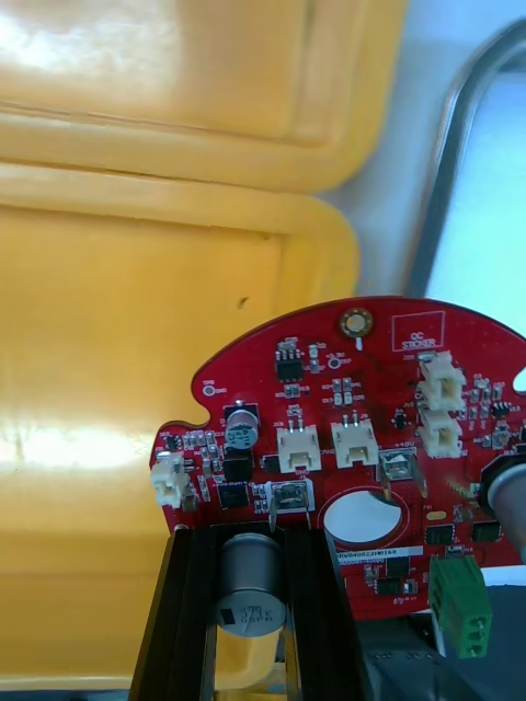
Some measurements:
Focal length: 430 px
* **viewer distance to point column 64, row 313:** 9 inches
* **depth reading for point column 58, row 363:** 10 inches
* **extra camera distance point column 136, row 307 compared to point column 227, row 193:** 3 inches
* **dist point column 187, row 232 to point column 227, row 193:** 3 inches
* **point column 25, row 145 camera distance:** 6 inches
